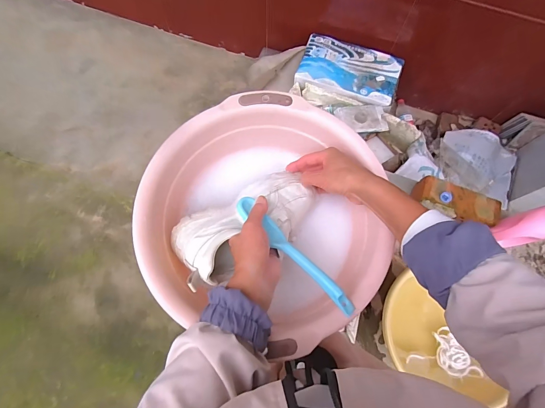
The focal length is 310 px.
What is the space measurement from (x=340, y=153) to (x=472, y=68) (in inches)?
54.61

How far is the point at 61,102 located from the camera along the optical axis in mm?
1701

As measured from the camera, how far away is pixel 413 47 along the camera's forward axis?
1.460 m

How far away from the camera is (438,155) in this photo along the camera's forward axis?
1.446 m

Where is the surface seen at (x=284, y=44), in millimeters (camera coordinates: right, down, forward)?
(60, -795, 1542)

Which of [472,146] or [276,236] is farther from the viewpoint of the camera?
[472,146]

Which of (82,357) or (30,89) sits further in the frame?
(30,89)

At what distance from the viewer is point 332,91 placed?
1.315m

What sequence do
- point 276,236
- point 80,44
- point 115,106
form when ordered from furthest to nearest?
point 80,44 > point 115,106 > point 276,236

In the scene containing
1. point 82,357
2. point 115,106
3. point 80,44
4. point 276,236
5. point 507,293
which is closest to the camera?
point 507,293

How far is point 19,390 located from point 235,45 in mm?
1861

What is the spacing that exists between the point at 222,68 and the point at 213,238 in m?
1.535

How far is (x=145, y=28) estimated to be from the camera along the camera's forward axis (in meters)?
1.852

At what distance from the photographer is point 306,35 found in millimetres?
1506

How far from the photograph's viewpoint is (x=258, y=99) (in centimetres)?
49.7

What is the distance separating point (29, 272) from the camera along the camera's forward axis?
49.45 inches

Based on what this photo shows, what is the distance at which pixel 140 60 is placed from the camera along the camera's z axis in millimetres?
1803

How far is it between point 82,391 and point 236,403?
1.241 meters

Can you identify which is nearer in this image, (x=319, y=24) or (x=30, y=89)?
(x=319, y=24)

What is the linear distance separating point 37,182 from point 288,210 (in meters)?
1.466

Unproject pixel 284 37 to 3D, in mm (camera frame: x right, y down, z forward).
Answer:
(59, -823, 1528)

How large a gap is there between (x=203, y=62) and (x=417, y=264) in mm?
1736

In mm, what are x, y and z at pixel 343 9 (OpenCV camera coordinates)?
(323, -890, 1415)
